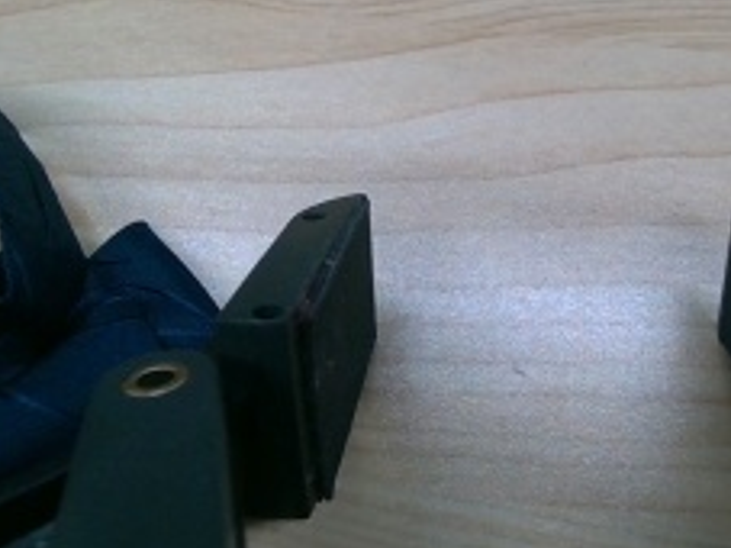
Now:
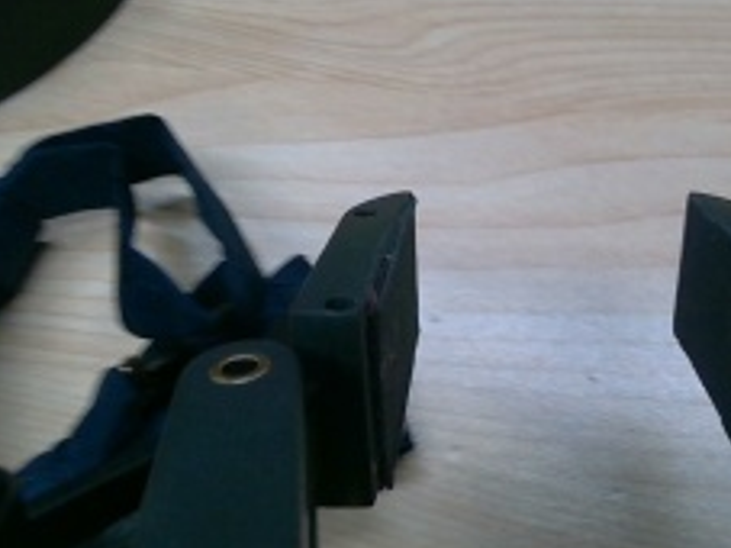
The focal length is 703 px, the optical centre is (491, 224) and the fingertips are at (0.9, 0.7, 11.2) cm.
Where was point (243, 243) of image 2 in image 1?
[63, 209]
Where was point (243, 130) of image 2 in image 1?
[73, 62]
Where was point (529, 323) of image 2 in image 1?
[441, 302]
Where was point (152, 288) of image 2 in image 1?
out of view
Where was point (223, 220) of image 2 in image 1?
[41, 180]
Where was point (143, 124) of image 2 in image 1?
out of view
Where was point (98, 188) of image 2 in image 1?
out of view
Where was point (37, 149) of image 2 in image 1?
out of view
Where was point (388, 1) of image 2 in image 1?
out of view
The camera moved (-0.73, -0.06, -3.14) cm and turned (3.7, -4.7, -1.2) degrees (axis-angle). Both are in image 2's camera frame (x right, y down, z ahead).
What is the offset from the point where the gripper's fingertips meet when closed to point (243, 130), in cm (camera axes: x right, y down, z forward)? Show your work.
Match in image 1: (73, 62)
Lens distortion: small
Without the rotation = (73, 62) rotated by (-3.7, 4.7, 1.2) degrees = (155, 107)
Parallax in x = 155 − 243 = -88 px
Pixels from centre = 155 − 491 = -336 px
Depth = (focal length × move right − pixels from centre × move ahead) / parallax = (703 × (-0.73) − (-336) × (-3.14)) / (-88) = (-513.19 − 1055.04) / (-88) = -1568.23 / (-88) = 17.8 cm
Right of the camera = (x − centre x) × depth / focal length = (243 − 491) × 17.8 / 703 = -6.3 cm
Down from the camera = (y − centre y) × depth / focal length = (130 − 224) × 17.8 / 703 = -2.4 cm
From the fingertips = (right, down, depth) − fingertips = (-6.3, -2.4, 17.8) − (0.9, 0.7, 11.2) = (-7.2, -3.1, 6.6) cm
Would the fingertips close on that exact spot? no
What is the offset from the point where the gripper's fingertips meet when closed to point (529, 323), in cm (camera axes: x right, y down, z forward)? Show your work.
Match in image 1: (441, 302)
Lens distortion: small
Without the rotation = (441, 302) rotated by (-3.7, 4.7, 1.2) degrees = (496, 348)
Parallax in x = 496 − 529 = -33 px
Pixels from centre = 496 − 491 = 5 px
Depth = (focal length × move right − pixels from centre × move ahead) / parallax = (703 × (-0.73) − 5 × (-3.14)) / (-33) = (-513.19 − (-15.7)) / (-33) = -497.49 / (-33) = 15.1 cm
Right of the camera = (x − centre x) × depth / focal length = (529 − 491) × 15.1 / 703 = 0.8 cm
Down from the camera = (y − centre y) × depth / focal length = (323 − 224) × 15.1 / 703 = 2.1 cm
From the fingertips = (right, down, depth) − fingertips = (0.8, 2.1, 15.1) − (0.9, 0.7, 11.2) = (-0.1, 1.4, 3.9) cm
Would the fingertips close on that exact spot? no
